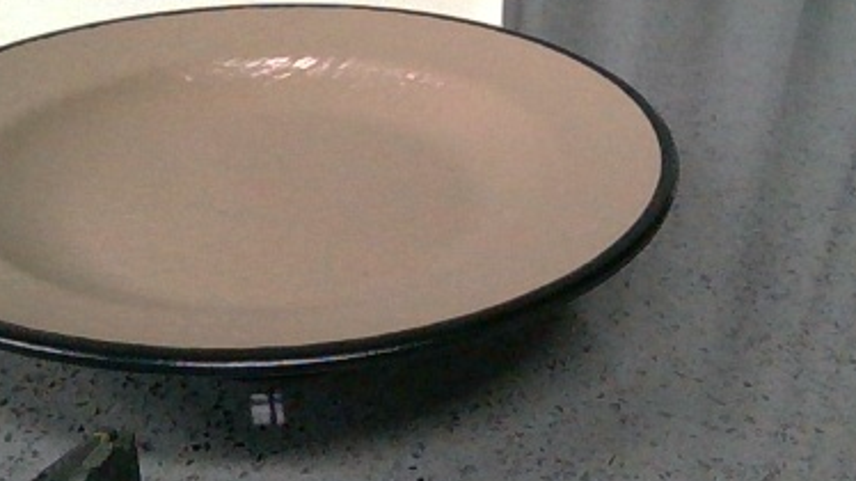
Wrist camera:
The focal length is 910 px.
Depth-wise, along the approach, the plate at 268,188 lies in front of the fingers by 17.7 centimeters.
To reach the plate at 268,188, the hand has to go left.
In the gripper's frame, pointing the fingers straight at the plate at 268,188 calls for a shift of 5.4 centimeters to the left and 5.4 centimeters down.
